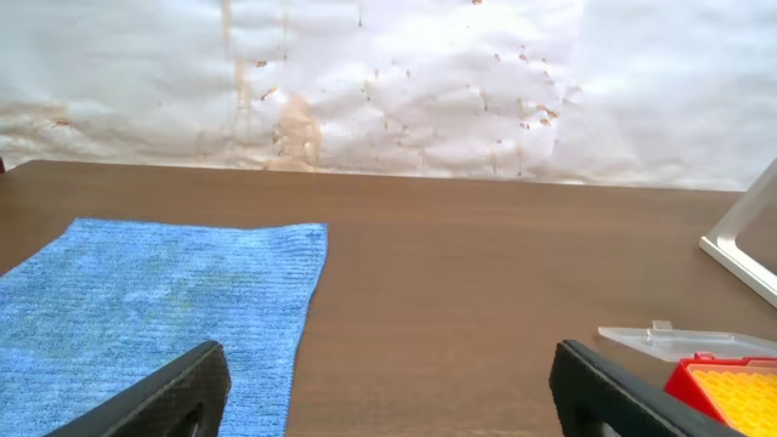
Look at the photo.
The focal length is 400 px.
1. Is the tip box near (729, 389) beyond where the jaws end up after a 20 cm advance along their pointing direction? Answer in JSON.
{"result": false}
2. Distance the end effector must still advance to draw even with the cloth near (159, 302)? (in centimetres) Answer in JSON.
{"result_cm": 19}
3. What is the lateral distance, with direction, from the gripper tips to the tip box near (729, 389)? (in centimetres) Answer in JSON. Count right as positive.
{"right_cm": 20}
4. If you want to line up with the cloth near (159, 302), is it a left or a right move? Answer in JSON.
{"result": "left"}
